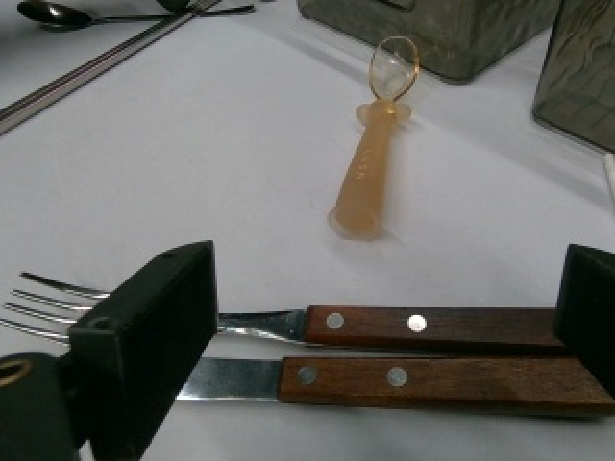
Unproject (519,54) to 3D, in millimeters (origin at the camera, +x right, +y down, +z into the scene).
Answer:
(123, -102, 230)

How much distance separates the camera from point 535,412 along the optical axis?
0.112 m

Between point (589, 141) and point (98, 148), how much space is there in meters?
0.247

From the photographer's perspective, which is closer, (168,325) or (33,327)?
(168,325)

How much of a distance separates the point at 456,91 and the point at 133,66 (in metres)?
0.215

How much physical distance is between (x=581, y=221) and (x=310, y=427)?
127 millimetres

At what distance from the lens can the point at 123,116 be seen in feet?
0.835

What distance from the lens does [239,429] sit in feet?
0.425

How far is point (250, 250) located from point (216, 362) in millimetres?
49

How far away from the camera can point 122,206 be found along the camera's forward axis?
20.4 centimetres

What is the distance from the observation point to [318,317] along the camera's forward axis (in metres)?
0.139

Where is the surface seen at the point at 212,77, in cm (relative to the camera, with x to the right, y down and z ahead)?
(-5.9, -9.5, 26.6)

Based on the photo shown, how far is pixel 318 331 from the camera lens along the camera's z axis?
137 mm

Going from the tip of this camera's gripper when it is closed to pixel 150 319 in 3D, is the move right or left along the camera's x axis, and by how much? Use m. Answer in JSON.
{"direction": "left", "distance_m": 0.043}

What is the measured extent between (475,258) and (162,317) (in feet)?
0.391

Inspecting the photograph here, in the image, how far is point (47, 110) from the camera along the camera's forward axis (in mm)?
273

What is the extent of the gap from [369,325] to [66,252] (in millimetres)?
139

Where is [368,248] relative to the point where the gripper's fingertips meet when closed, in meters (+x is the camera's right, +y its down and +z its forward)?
(0.005, 0.001, 0.053)

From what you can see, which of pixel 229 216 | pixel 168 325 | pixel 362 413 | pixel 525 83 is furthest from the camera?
pixel 525 83

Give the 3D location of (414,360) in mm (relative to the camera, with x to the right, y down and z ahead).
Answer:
(32, 39, 123)

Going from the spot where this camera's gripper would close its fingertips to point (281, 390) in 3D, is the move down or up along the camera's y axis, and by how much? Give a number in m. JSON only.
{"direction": "down", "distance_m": 0.042}

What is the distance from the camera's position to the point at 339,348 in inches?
5.44

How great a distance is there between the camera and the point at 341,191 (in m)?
0.169

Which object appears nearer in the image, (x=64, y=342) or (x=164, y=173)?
(x=64, y=342)

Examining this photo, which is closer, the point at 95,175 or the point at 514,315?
the point at 514,315

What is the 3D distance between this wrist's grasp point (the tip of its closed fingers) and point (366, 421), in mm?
52

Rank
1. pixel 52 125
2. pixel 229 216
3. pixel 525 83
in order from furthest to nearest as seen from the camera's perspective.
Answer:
pixel 52 125, pixel 525 83, pixel 229 216
